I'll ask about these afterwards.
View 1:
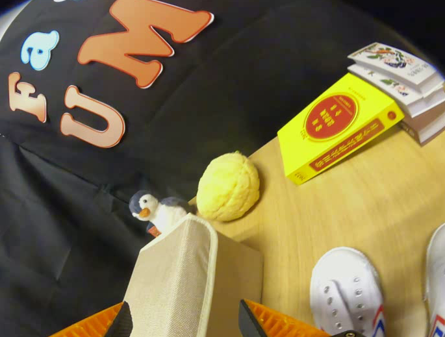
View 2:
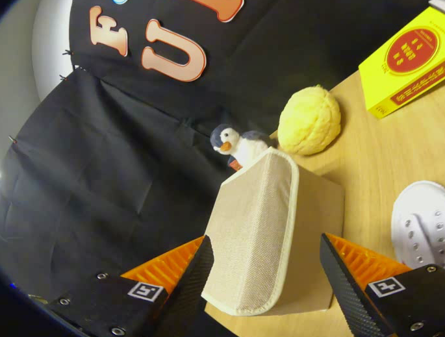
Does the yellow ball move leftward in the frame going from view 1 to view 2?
No
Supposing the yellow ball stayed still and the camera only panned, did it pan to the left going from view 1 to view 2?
Yes
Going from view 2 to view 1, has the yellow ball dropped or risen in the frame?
Dropped
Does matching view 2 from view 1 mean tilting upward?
No
